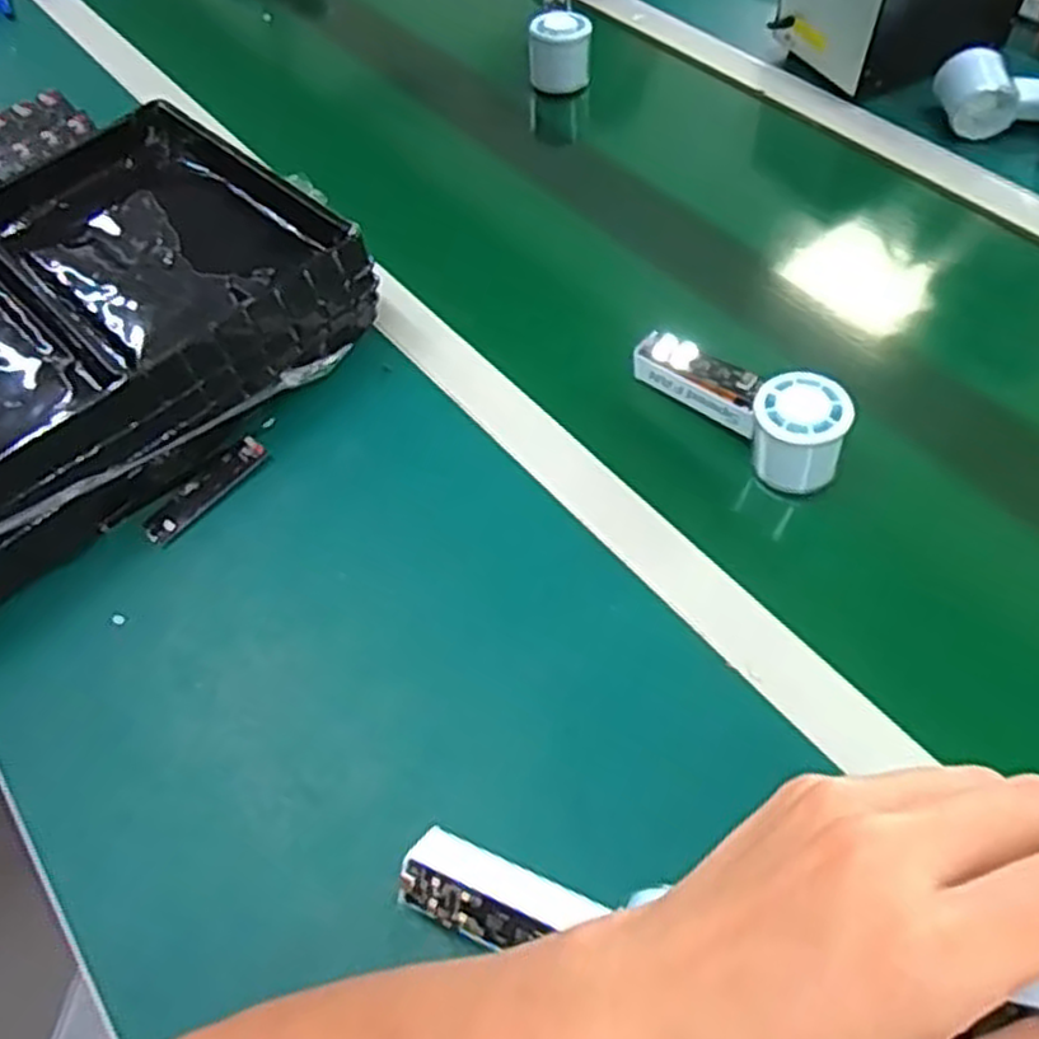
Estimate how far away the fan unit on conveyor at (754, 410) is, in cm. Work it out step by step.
Edges: (632, 364), (853, 426)
Actual size ≈ 15.3 cm
Apparent size = √((853 - 632)² + (426 - 364)²) = 230 px
Focal length ≈ 910 px
Distance from the camera = focal length × actual size / apparent size = 910 × 15.3 / 230 = 60.5 cm
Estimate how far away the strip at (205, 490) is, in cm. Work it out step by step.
Edges: (148, 540), (262, 444)
Actual size ≈ 10.1 cm
Apparent size = √((262 - 148)² + (540 - 444)²) = 149 px
Distance from the camera = focal length × actual size / apparent size = 910 × 10.1 / 149 = 61.7 cm
